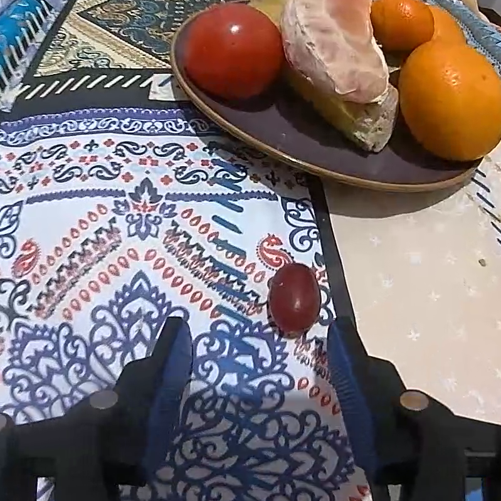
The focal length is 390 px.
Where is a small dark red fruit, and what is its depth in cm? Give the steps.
Position in the image: (294, 297)
Opposite edges: (290, 336), (298, 262)
Apparent size = sqrt((298 - 290)^2 + (336 - 262)^2) = 74 px
Physical size ≈ 2.7 cm
Distance = focal length * physical size / apparent size = 390 * 2.7 / 74 = 14.2 cm
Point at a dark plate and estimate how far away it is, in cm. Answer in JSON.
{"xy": [297, 137], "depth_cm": 18.3}
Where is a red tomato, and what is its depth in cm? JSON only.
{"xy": [232, 49], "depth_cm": 16.2}
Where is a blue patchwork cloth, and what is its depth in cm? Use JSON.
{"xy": [110, 214], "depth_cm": 15.5}
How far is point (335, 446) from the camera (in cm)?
11.7
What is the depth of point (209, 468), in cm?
10.9
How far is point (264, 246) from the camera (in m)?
0.16
